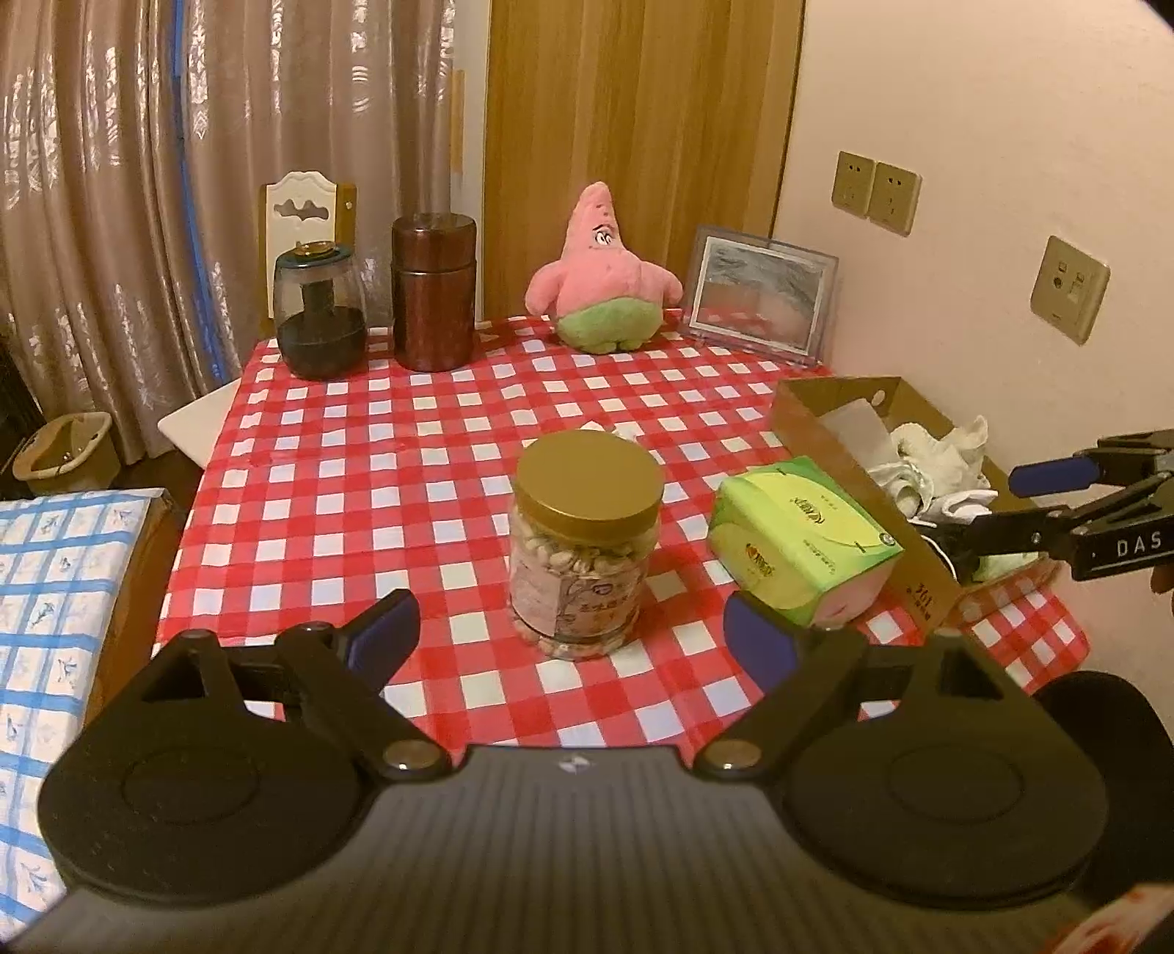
**Question:** To grasp the jar at column 585, row 514, what opening width is needed?
**Answer:** 8.9 cm

**Question:** Estimate the distance from the camera to the brown cardboard box at column 935, row 601.
**Answer:** 37.5 cm

**Question:** Please tell me the depth of the green tissue box at column 789, row 534 as seen from the camera.
**Answer:** 37.3 cm

